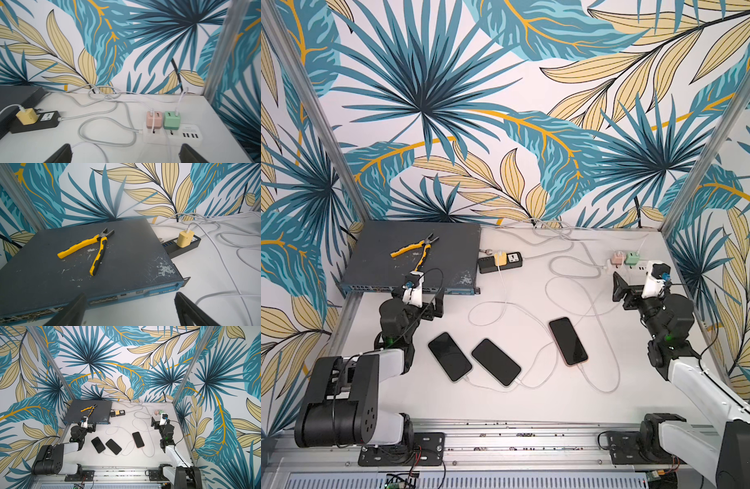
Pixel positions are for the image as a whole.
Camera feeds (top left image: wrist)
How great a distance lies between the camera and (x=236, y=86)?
40.5cm

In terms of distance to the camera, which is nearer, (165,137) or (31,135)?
(165,137)

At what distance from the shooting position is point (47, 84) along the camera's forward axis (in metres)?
0.57

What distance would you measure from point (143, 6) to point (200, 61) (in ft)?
1.04

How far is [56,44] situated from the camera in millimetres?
472

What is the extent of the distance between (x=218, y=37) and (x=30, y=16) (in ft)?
2.38

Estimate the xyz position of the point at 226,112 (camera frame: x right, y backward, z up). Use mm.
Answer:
(363, -441, -110)

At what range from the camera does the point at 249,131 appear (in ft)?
1.15

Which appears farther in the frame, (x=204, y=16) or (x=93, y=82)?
(x=93, y=82)

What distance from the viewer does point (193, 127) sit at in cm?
33.8

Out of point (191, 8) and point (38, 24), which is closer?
point (191, 8)

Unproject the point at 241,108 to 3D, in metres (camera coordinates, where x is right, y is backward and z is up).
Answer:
(0.359, -0.378, -0.084)

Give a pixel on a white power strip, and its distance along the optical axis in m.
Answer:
(184,136), 0.313 m

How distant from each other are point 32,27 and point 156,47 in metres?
0.51

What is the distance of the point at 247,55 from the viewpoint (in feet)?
1.21

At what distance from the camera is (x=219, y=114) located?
1.553 feet

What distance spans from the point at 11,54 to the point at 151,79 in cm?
66.1

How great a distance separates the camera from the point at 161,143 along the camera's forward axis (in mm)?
326
